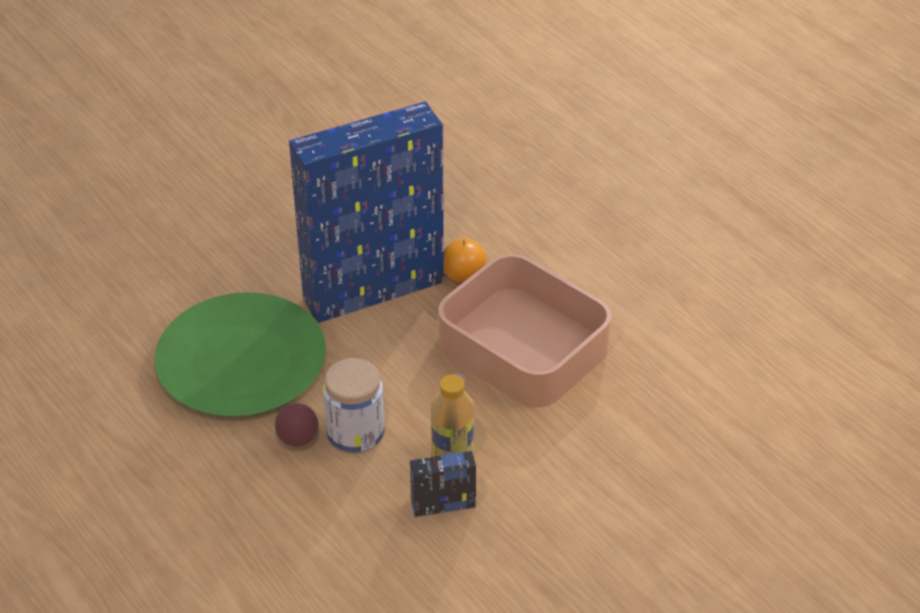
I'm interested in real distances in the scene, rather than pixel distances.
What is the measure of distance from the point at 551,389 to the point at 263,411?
380mm

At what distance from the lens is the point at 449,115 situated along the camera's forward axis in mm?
2661

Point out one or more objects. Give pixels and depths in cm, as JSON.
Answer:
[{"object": "bottle", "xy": [451, 418], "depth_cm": 207.2}, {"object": "plate", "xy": [240, 353], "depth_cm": 228.3}]

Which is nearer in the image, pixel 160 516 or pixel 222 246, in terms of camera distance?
pixel 160 516

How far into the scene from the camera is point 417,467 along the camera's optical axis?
2040 millimetres

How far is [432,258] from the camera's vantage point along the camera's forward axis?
2.34m

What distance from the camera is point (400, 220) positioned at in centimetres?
226.7

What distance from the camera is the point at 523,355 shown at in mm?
2283

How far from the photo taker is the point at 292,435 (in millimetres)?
2133

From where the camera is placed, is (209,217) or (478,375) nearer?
(478,375)

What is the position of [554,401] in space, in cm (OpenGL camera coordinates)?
(12.6, -12.7, -222.5)

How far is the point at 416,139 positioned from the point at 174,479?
21.18 inches

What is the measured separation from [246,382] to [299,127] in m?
0.55

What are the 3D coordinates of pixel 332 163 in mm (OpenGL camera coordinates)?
(-164, 184, -2145)

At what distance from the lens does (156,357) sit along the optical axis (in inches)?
88.87

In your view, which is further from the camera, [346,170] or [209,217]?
[209,217]

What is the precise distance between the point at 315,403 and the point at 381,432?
0.11 metres

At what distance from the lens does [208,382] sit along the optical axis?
2.25m
